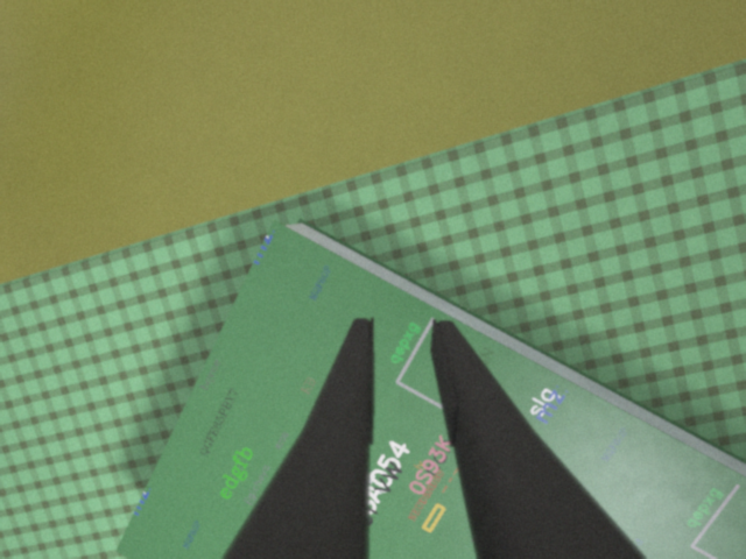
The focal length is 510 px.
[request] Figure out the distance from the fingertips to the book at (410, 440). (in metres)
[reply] 0.079
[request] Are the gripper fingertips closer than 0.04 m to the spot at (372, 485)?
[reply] no
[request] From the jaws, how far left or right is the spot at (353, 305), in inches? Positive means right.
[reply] -0.6
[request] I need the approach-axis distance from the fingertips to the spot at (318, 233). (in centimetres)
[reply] 9.5
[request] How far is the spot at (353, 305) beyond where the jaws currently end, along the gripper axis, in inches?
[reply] 2.2
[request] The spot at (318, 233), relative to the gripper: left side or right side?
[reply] left
